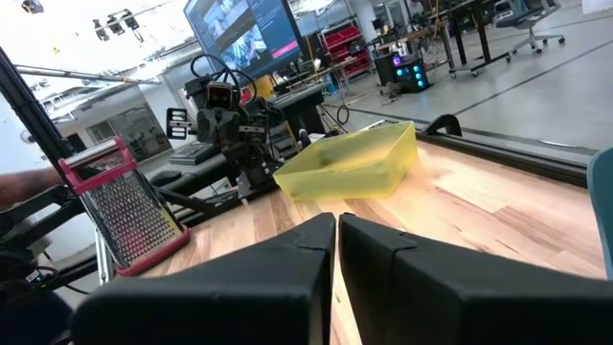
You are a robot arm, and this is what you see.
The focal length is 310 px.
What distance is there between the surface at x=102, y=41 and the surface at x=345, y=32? Roughly 381.3 centimeters.
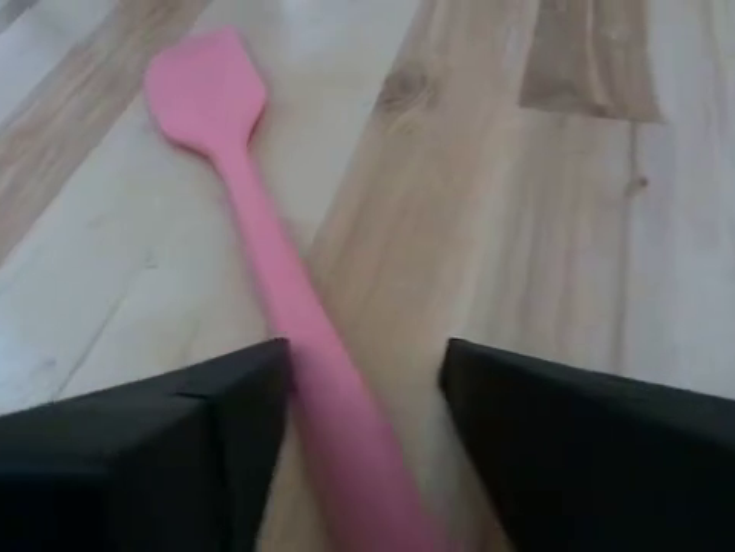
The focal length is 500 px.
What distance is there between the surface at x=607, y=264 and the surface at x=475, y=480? Roughly 4.5 centimeters.
